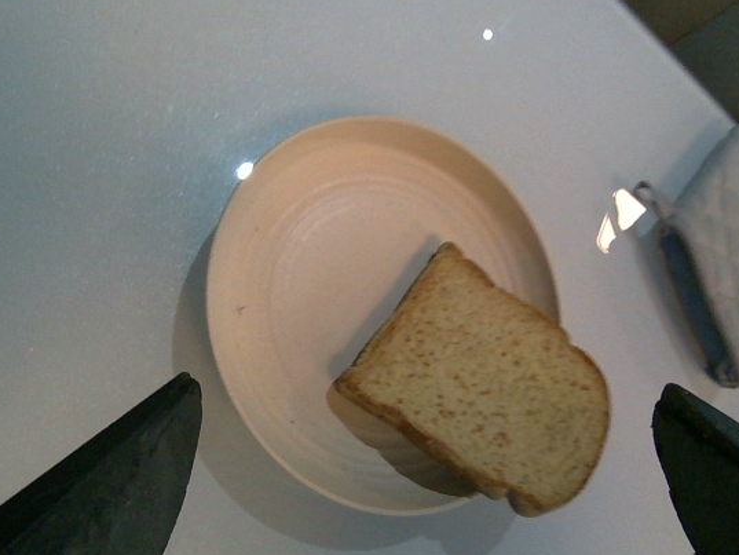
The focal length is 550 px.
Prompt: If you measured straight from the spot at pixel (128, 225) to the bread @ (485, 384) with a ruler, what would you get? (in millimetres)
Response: The distance is about 209 millimetres.

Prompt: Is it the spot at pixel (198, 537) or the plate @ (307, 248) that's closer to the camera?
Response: The spot at pixel (198, 537), it seems.

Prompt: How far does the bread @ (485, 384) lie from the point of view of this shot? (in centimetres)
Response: Roughly 30.3 centimetres.

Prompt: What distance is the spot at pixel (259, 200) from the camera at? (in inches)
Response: I'd say 11.9 inches.

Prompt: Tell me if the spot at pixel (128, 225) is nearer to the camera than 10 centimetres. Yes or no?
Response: no

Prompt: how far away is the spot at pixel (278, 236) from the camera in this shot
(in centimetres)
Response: Around 31.1 centimetres.

